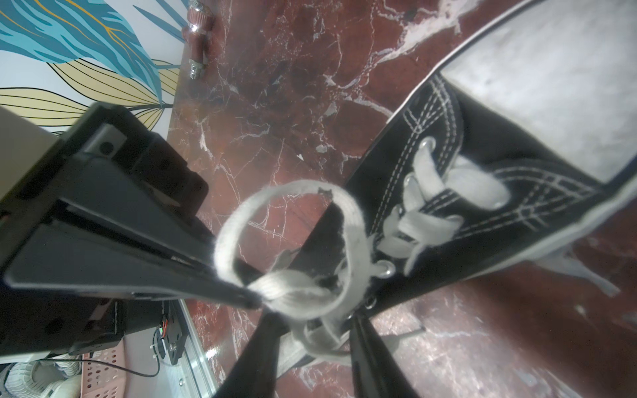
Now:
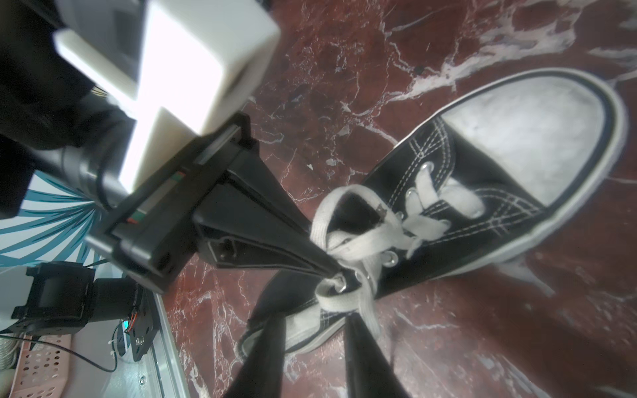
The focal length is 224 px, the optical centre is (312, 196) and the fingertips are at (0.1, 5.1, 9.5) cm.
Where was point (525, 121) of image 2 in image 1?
[562, 61]
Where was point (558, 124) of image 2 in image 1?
[621, 53]
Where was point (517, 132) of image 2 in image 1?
[552, 79]
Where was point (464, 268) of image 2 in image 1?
[488, 270]
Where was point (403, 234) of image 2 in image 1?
[400, 238]
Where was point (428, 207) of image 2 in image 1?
[431, 199]
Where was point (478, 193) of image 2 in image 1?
[499, 175]
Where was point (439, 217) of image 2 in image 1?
[446, 213]
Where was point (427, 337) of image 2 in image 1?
[449, 347]
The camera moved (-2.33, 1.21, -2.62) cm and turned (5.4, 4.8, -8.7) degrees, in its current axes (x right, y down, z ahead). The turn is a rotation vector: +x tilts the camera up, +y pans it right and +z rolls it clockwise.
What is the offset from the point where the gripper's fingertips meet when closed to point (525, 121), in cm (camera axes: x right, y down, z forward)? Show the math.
Same point in image 1: (562, 61)
Lens distortion: small
Without the rotation = (562, 61) rotated by (-5.4, -4.8, 8.7) degrees = (528, 130)
Disparity in y = 130 - 121 = 9 px, too small to triangulate
Estimated depth: about 10.9 cm
Right of the camera: about 10.4 cm
Down from the camera: about -3.4 cm
Offset = (right, down, depth) - fingertips = (10.4, -3.4, 10.9) - (0.1, 5.1, 9.5) = (10.3, -8.5, 1.4) cm
Between the fingers? no
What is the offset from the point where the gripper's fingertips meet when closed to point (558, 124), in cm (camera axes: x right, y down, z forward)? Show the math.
Same point in image 1: (621, 53)
Lens distortion: small
Without the rotation = (621, 53) rotated by (-5.4, -4.8, 8.7) degrees = (575, 133)
Disparity in x = 575 - 558 = 17 px
Pixels from centre = 575 - 312 = 263 px
Depth = (focal length * move right - pixels from centre * move ahead) / disparity = (224 * (-2.33) - 263 * (-2.62)) / 17 = (-521.92 - (-689.06)) / 17 = 167.14 / 17 = 9.8 cm
Right of the camera: about 10.8 cm
Down from the camera: about -2.9 cm
Offset = (right, down, depth) - fingertips = (10.8, -2.9, 9.8) - (0.1, 5.1, 9.5) = (10.7, -8.0, 0.3) cm
Between the fingers? no
